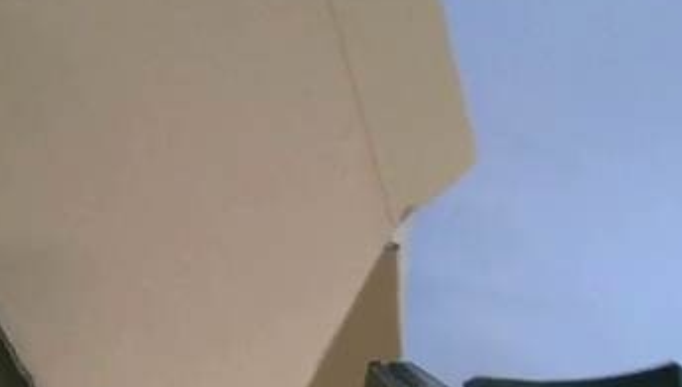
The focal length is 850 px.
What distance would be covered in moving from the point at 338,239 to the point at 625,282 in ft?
1.581

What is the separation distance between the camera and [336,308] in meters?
0.368

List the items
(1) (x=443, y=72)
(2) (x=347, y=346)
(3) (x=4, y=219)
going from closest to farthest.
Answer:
1. (3) (x=4, y=219)
2. (1) (x=443, y=72)
3. (2) (x=347, y=346)

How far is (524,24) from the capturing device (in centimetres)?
82.0

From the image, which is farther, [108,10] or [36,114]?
[108,10]

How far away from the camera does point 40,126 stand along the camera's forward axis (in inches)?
8.61

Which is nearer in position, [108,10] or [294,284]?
[108,10]

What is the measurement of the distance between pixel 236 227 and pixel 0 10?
118 millimetres

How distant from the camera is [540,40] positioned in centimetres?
81.6

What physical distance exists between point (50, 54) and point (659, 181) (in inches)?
25.93

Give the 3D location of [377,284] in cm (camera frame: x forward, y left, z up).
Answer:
(45.5, -1.7, -4.8)

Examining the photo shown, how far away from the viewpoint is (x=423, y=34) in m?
0.430

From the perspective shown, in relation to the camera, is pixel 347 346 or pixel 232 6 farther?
pixel 347 346

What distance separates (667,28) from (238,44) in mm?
569

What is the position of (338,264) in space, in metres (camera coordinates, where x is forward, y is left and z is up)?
(0.375, 0.003, -0.031)

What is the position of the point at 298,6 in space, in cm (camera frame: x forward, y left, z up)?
(37.0, 2.0, 7.9)

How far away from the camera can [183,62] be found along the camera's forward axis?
0.285 m

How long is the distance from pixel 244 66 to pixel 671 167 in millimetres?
558

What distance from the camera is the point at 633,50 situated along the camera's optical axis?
2.606 ft

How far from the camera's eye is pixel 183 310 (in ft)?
0.871

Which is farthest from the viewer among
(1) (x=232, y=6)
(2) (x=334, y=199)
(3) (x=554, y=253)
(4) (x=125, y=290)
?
(3) (x=554, y=253)

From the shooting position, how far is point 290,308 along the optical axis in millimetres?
331

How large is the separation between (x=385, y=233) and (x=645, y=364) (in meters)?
0.441
